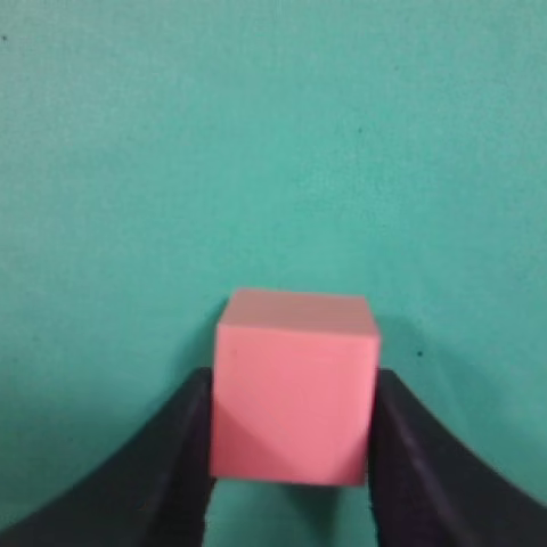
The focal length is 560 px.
Q: What lateral and vertical jog brings the TCP onto the line toward the cube block in metres? Round it. Return JSON. Count left and down as positive.
A: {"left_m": 0.00, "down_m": -0.01}
Q: What distance separates the cube block from the camera in metres? Round it. Return JSON.
A: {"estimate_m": 0.11}
